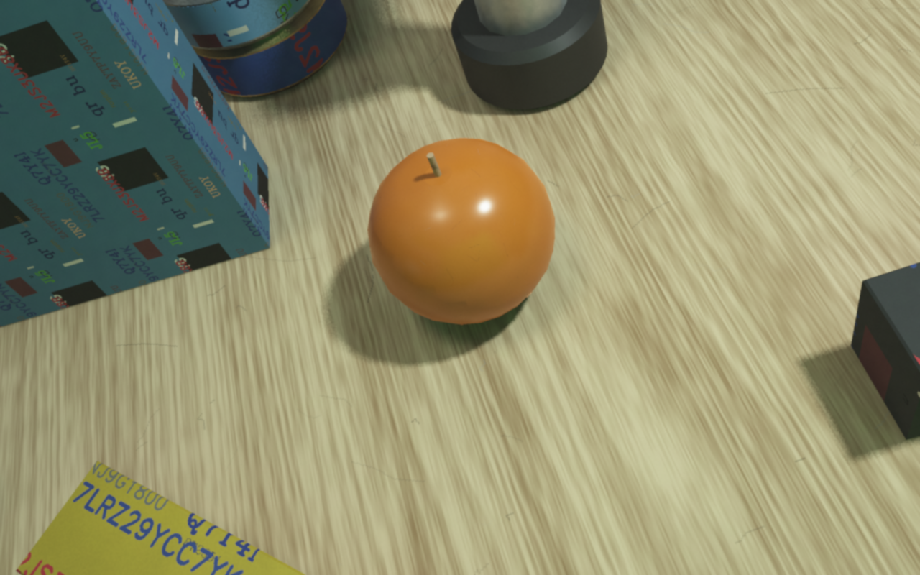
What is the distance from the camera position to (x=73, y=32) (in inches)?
12.19

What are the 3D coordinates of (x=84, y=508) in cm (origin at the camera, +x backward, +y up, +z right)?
(-30.9, -7.6, -12.9)

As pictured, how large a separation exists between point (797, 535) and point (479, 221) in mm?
144

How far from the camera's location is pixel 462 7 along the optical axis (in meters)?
0.420

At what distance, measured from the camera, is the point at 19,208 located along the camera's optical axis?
0.370 m

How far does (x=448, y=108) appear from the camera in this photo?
0.435m

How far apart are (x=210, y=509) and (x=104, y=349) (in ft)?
0.347

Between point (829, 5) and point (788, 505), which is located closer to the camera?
point (788, 505)

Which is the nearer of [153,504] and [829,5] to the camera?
[153,504]

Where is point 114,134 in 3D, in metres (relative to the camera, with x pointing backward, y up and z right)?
(-0.347, 0.059, -0.134)

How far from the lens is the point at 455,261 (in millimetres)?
312

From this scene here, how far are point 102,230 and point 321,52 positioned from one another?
15.1 centimetres

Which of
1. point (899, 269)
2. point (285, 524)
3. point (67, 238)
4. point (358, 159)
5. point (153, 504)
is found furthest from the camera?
point (358, 159)

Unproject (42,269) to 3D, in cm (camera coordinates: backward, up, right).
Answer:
(-40.0, 0.8, -18.6)

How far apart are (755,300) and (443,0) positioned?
0.823 ft

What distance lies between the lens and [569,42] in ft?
1.286

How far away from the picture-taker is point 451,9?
1.570 feet

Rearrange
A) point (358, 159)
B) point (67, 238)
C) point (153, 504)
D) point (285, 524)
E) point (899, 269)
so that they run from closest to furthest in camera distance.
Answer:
point (899, 269), point (153, 504), point (285, 524), point (67, 238), point (358, 159)

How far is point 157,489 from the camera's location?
35.3 cm

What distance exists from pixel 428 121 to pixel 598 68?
0.276 ft

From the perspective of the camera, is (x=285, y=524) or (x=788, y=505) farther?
(x=285, y=524)

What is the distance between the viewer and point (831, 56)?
0.391m

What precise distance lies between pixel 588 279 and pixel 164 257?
0.628ft
